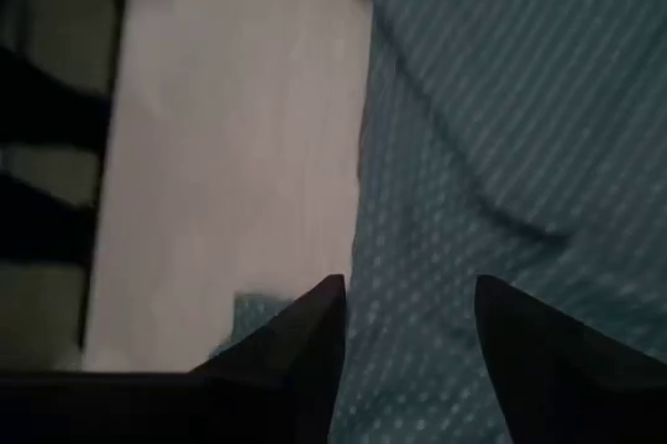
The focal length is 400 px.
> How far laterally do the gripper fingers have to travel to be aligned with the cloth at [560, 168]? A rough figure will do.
8 cm right.
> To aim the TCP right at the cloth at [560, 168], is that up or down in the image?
Up.
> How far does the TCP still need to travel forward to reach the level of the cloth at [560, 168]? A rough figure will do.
9 cm.
